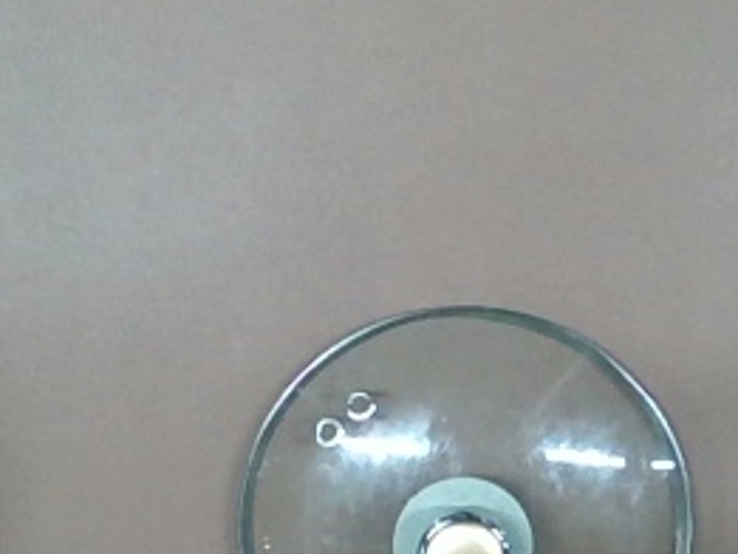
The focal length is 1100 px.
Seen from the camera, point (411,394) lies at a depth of 574 millimeters.
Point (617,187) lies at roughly 572 millimeters from the camera.
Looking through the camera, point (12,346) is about 584 millimeters away.
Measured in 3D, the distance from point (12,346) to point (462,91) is 270 millimeters.
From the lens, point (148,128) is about 581 millimeters away.
